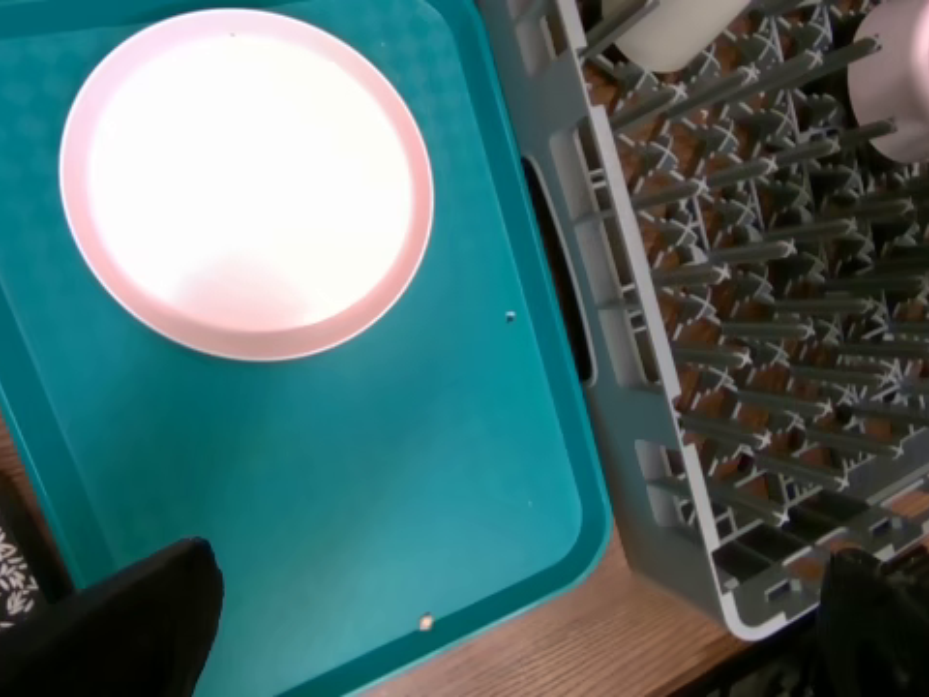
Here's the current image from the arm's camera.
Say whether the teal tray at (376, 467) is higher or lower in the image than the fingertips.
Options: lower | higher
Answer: higher
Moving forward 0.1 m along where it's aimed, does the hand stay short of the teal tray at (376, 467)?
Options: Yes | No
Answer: Yes
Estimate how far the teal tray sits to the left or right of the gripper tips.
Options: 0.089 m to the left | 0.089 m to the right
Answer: 0.089 m to the left
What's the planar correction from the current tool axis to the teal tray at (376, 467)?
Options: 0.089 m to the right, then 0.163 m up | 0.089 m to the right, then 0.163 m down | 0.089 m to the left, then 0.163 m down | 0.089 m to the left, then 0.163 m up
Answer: 0.089 m to the left, then 0.163 m down
